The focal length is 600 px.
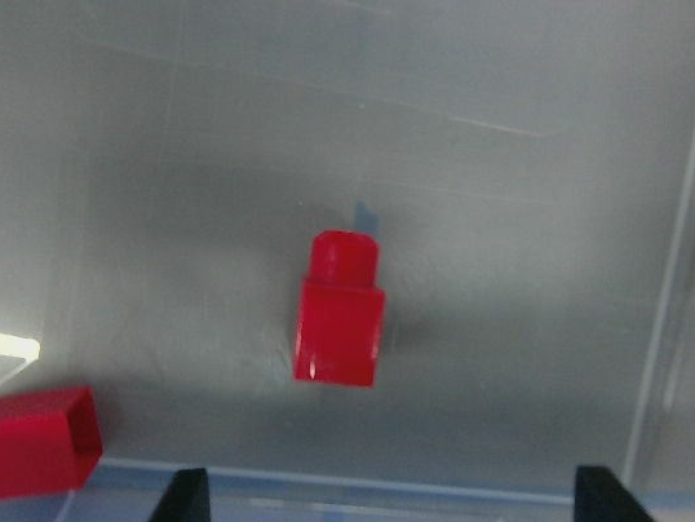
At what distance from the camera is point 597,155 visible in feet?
0.922

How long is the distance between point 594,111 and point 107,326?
0.245 metres

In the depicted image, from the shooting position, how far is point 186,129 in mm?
269

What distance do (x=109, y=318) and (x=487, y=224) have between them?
17.9cm

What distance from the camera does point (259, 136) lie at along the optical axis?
27.2cm

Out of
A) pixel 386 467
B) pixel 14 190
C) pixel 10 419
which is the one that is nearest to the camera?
pixel 10 419

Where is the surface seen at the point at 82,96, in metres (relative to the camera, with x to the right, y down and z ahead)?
(-0.117, -0.072, 0.262)

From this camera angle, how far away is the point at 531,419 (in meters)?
0.289

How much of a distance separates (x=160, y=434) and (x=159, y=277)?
7.3 cm

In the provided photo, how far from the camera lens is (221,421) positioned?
278 mm

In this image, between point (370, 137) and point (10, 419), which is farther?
point (370, 137)

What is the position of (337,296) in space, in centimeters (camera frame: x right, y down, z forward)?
(-0.4, 1.4, 22.8)

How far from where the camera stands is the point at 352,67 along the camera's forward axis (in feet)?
0.894

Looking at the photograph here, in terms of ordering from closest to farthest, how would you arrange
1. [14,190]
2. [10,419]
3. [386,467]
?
[10,419] < [14,190] < [386,467]

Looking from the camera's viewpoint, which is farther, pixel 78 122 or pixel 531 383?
pixel 531 383

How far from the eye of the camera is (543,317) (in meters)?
0.284

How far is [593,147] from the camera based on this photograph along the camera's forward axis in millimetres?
281

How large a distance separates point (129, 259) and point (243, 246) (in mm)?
51

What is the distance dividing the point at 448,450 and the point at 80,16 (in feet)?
0.846

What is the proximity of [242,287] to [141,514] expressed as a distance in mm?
105

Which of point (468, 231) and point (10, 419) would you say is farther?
point (468, 231)

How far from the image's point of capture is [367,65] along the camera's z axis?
0.895ft

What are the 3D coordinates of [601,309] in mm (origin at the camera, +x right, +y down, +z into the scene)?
(122, 23, 286)
